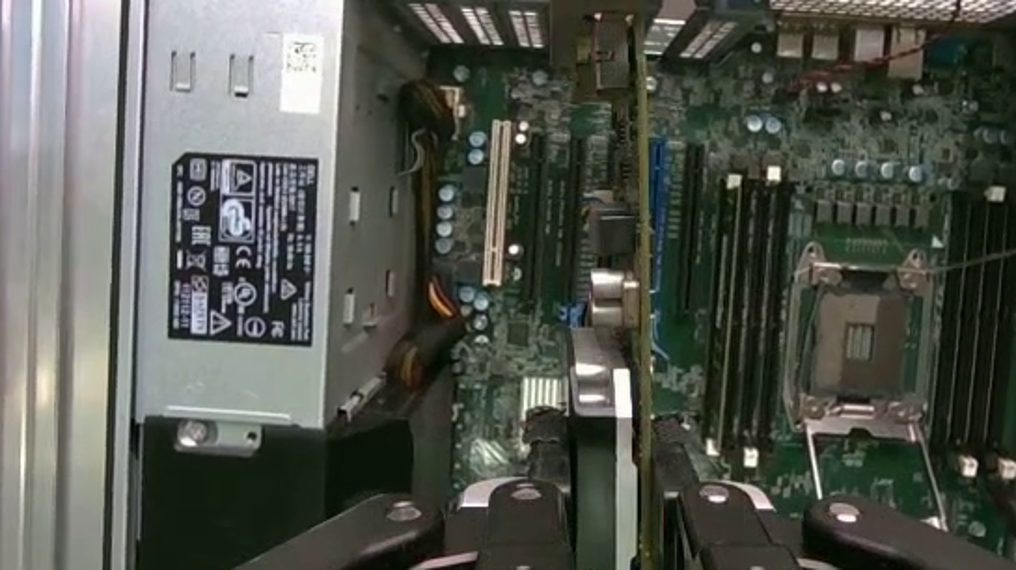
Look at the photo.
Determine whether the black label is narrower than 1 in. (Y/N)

N

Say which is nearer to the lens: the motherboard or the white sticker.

The white sticker

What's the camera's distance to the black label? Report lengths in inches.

Approx. 9.8 in

